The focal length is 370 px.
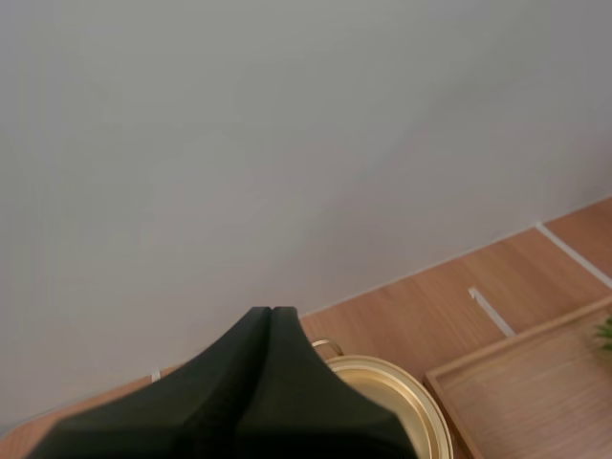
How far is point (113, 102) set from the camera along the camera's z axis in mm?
266

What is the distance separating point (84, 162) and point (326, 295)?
34.2 centimetres

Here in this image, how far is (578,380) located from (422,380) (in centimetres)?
16.8

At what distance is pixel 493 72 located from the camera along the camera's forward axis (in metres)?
0.359

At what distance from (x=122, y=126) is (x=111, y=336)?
0.271m

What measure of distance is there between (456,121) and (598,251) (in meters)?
0.336

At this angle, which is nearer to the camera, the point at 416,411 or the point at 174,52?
the point at 174,52

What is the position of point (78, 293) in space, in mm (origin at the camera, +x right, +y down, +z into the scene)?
(-237, 66, 373)

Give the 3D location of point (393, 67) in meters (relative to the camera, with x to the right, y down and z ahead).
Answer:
(0.070, -0.140, 0.321)

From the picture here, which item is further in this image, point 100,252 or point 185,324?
point 185,324

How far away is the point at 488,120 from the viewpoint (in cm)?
39.9

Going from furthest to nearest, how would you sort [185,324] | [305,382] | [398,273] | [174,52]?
[398,273] > [185,324] > [174,52] > [305,382]

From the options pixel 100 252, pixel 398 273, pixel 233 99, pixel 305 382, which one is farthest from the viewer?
pixel 398 273

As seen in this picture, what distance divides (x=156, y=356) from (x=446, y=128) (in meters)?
0.452

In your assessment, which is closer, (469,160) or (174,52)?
(174,52)

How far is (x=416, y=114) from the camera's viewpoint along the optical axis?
363 mm

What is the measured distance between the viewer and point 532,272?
1.733 feet

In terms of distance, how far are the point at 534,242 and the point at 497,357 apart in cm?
21.8

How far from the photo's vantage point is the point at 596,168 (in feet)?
1.766

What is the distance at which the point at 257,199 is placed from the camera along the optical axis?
14.57 inches

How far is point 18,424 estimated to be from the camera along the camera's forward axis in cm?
48.4

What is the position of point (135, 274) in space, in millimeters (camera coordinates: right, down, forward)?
(-184, 48, 382)

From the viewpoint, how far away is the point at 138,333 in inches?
17.50
